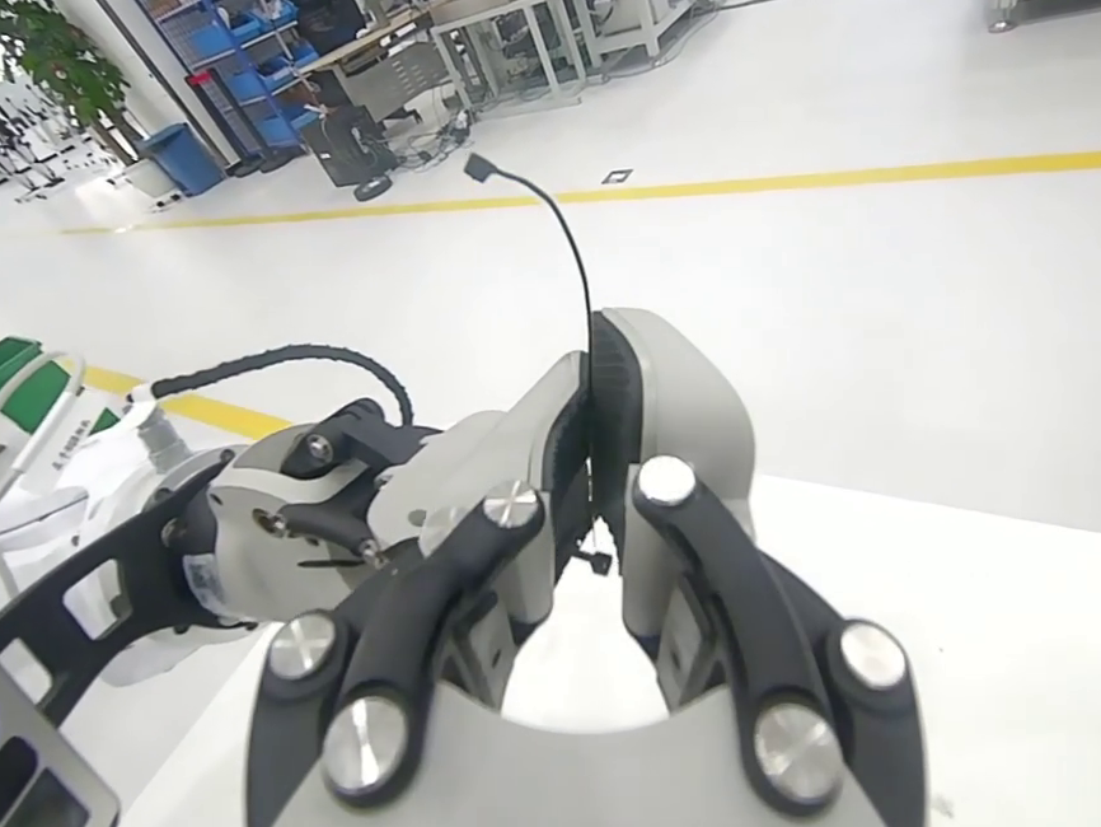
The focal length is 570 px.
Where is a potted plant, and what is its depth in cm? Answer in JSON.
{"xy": [36, 36], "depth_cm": 464.5}
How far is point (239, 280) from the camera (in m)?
3.291
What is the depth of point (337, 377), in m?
2.176
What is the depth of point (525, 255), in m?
2.384
